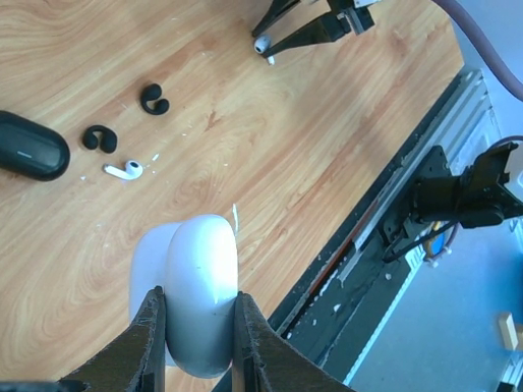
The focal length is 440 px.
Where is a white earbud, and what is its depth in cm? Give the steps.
Location: (131, 172)
Edge pixels: (110, 174), (142, 167)
Apparent span = sqrt((142 - 110)**2 + (174 - 167)**2) = 33 px
Actual span ~ 2.7 cm
Depth = focal length * actual span / apparent span = 440 * 2.7 / 33 = 36.0 cm
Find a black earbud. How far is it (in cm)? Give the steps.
Location: (108, 143)
Edge pixels: (84, 134), (117, 142)
Apparent span = sqrt((117 - 84)**2 + (142 - 134)**2) = 34 px
Actual span ~ 2.7 cm
Depth = focal length * actual span / apparent span = 440 * 2.7 / 34 = 34.9 cm
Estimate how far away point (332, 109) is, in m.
0.53
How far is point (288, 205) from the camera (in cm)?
49.3
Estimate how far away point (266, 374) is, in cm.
8.6
